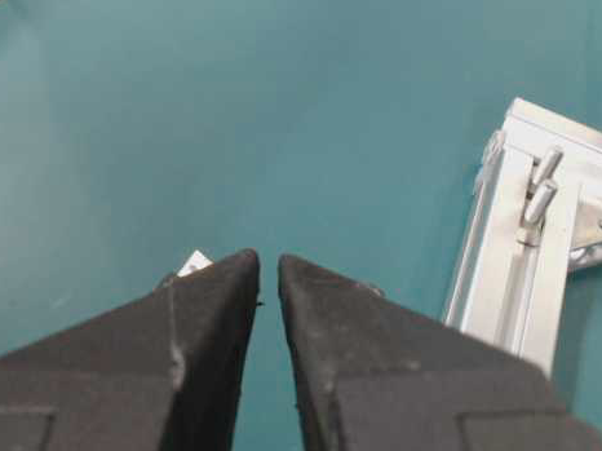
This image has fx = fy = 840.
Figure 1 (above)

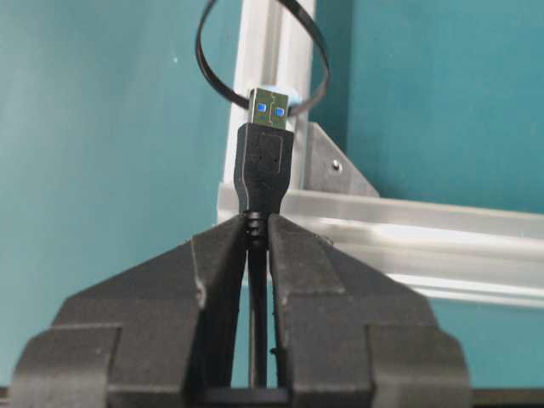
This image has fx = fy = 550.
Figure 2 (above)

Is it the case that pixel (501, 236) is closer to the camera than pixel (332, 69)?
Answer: Yep.
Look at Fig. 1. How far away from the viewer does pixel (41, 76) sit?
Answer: 0.282 m.
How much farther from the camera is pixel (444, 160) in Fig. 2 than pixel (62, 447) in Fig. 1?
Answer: 0.171 m.
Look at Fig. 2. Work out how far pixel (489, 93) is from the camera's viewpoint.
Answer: 0.261 m.
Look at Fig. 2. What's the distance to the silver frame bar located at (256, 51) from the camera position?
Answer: 0.228 m.
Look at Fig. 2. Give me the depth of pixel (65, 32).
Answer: 0.259 m.
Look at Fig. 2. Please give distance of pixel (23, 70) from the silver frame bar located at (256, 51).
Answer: 0.109 m.
